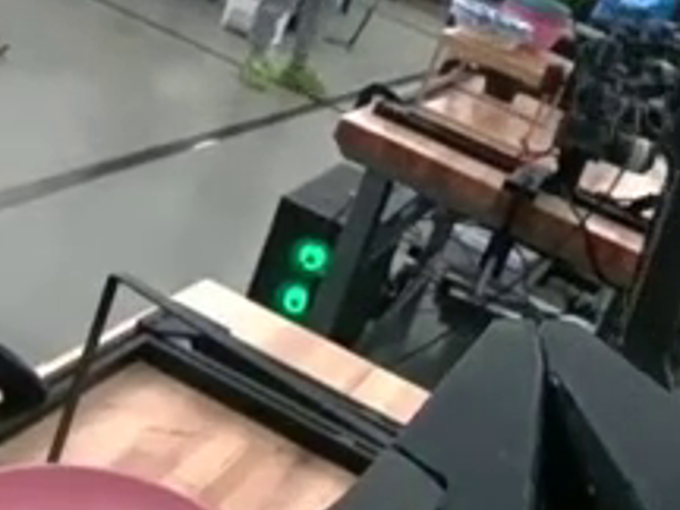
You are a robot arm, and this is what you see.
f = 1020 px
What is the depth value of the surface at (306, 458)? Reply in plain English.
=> About 84.4 centimetres from the camera.
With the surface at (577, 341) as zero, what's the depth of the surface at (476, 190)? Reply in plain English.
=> The surface at (476, 190) sits 177.2 centimetres further back.
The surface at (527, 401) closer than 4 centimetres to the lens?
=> No.
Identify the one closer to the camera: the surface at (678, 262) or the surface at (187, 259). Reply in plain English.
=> The nearer one is the surface at (678, 262).
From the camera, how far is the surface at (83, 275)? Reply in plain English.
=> Looks like 288.5 centimetres.
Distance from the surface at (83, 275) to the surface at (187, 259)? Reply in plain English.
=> approx 40.3 centimetres
